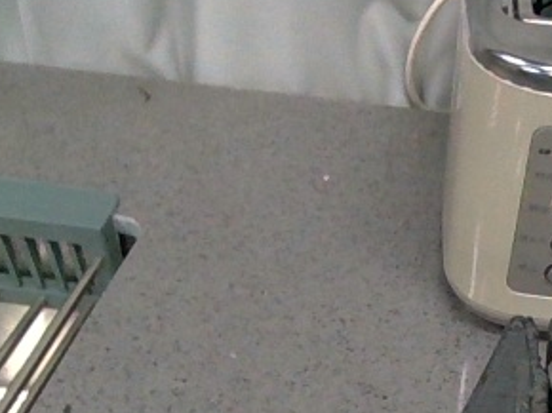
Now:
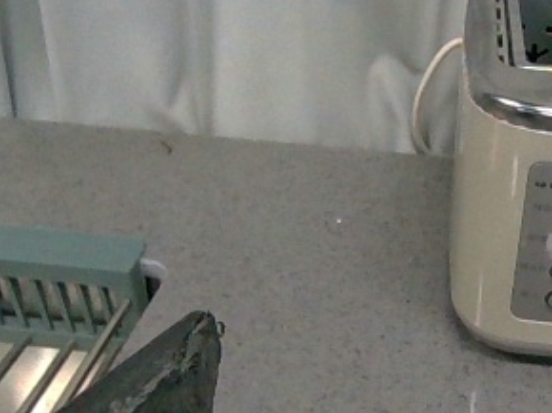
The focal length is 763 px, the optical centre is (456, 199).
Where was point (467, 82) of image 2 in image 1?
[467, 35]
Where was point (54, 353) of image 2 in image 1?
[23, 309]
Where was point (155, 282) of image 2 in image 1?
[129, 240]
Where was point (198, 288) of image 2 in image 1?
[175, 248]
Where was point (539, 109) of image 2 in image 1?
[545, 68]
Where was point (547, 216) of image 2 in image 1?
[550, 185]
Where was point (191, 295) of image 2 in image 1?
[166, 256]
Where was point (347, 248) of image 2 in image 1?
[334, 208]
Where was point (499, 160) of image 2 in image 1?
[501, 123]
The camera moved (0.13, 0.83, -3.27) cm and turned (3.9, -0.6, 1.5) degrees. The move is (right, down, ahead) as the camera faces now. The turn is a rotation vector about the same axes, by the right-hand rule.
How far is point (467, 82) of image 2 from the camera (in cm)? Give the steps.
In image 1: (467, 35)
Lens distortion: small
Without the rotation = (467, 35) rotated by (-3.9, 0.6, -1.5) degrees = (471, 88)
Parallax in y = 88 − 82 = 6 px, too small to triangulate
Depth by eye ≈ 41.8 cm
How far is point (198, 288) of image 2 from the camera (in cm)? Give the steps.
In image 1: (175, 248)
Lens distortion: small
Without the rotation = (175, 248) rotated by (-3.9, 0.6, -1.5) degrees = (184, 307)
Parallax in y = 307 − 288 = 19 px
Pixels from centre = 307 − 199 = 108 px
Depth = (focal length × move down − pixels from centre × move ahead) ÷ parallax = (763 × 0.83 − 108 × (-3.27)) ÷ 19 = (633.29 − (-353.16)) ÷ 19 = 986.45 ÷ 19 = 51.9 cm
